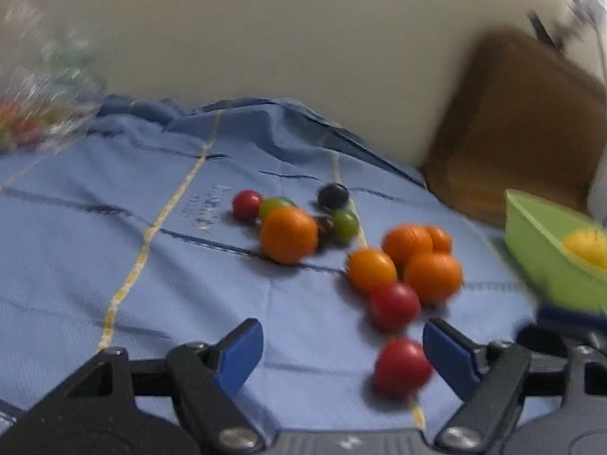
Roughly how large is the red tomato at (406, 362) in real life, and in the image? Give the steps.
Real size ≈ 3.2 cm
Endpoints: (389, 397), (417, 342)
Apparent size = sqrt((417 - 389)^2 + (397 - 342)^2) = 62 px
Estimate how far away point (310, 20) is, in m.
0.417
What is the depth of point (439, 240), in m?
0.313
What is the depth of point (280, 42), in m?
0.425
